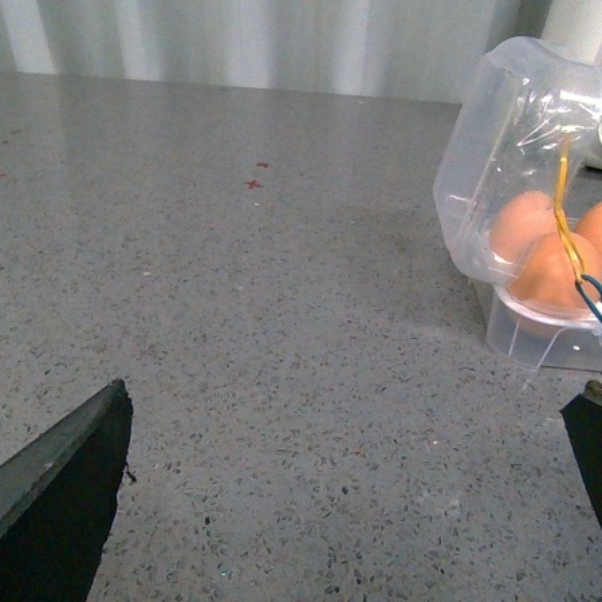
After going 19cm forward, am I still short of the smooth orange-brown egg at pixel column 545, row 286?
nope
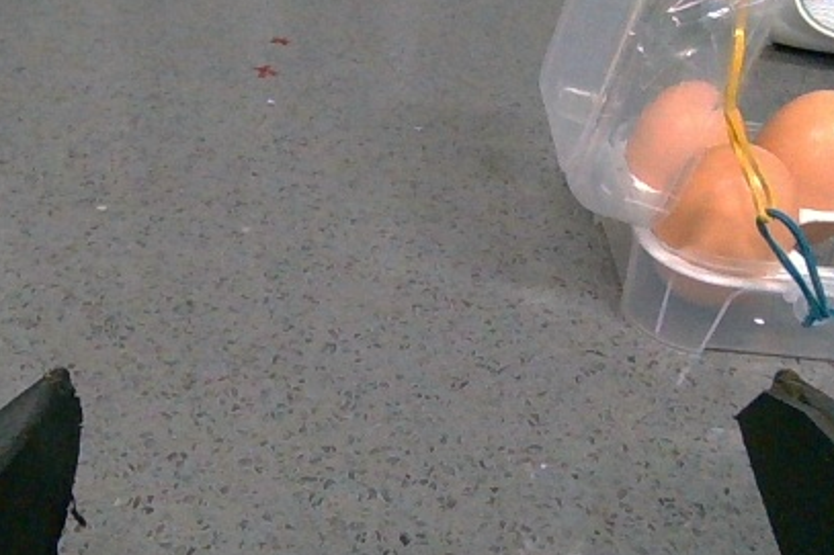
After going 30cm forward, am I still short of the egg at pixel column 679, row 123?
nope
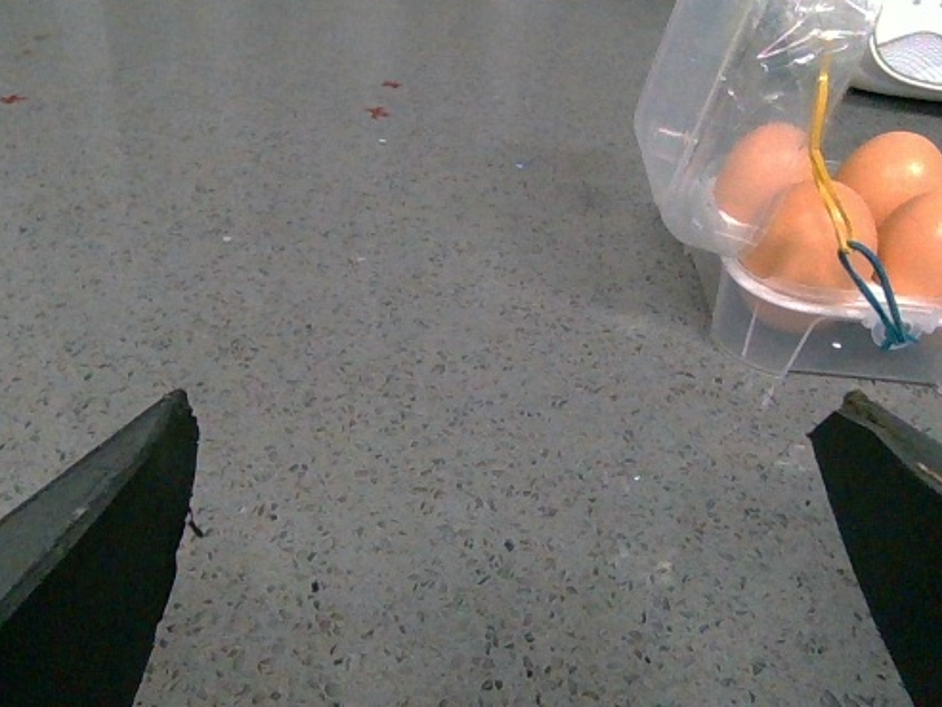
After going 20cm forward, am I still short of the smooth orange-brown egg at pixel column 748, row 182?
nope
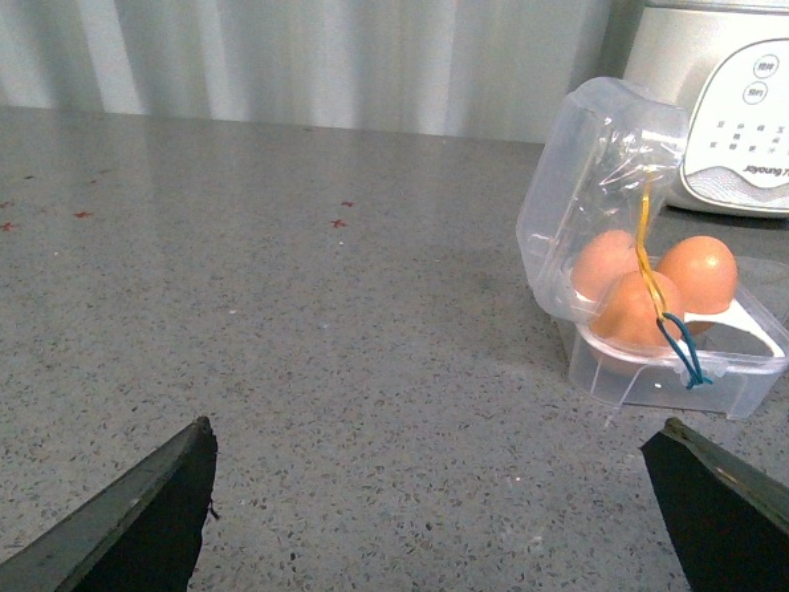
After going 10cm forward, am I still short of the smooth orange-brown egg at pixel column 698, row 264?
yep
